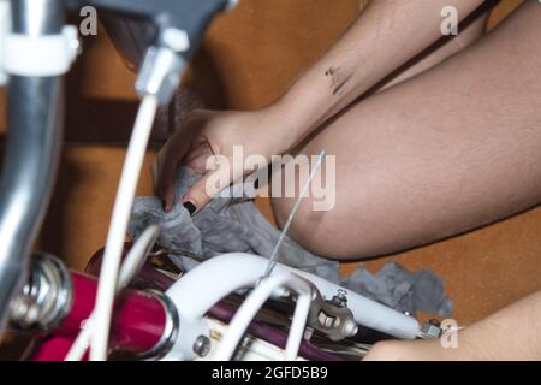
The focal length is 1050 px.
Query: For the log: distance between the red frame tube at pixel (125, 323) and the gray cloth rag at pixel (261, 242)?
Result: 412 mm
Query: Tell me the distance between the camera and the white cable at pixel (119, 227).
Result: 713 mm
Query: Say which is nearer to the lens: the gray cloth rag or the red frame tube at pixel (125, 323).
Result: the red frame tube
